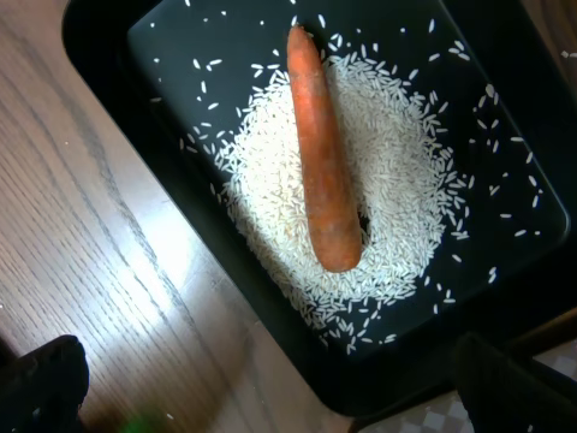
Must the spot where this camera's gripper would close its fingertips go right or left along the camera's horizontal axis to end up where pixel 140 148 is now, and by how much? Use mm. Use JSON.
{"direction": "left", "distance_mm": 72}

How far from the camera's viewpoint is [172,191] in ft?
0.685

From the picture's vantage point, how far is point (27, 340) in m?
0.265

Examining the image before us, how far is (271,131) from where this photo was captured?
0.229 metres

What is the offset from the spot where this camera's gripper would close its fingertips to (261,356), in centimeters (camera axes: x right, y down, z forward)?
(-1.2, 6.1, 16.7)

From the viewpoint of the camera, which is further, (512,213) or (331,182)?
(512,213)

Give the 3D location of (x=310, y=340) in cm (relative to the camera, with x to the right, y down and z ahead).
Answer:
(1.4, 8.0, 25.1)

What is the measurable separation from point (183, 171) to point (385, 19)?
141mm

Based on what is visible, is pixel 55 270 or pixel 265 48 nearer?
pixel 265 48

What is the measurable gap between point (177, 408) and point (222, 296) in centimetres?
9.3

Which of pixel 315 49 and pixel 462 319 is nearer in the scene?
pixel 315 49

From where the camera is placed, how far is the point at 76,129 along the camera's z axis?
0.234 meters

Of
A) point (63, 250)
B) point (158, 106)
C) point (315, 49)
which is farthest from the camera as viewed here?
point (63, 250)

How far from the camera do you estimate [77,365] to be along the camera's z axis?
0.295ft

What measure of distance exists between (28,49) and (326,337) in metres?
0.257

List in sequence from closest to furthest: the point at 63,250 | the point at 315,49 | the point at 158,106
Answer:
the point at 315,49
the point at 158,106
the point at 63,250

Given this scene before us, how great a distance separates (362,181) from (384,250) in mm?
45

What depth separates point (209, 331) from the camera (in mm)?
259

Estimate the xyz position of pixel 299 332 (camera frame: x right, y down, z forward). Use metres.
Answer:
(0.007, 0.073, 0.247)

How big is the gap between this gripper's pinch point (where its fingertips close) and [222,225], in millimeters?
149

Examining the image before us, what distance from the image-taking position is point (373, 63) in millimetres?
220

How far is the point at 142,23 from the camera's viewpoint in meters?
0.220

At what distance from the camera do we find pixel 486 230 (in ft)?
0.782

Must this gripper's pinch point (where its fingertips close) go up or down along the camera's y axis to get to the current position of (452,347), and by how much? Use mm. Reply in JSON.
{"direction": "down", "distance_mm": 43}

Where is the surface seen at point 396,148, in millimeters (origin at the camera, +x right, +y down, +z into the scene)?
(61, -39, 229)

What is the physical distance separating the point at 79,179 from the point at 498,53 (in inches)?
9.86
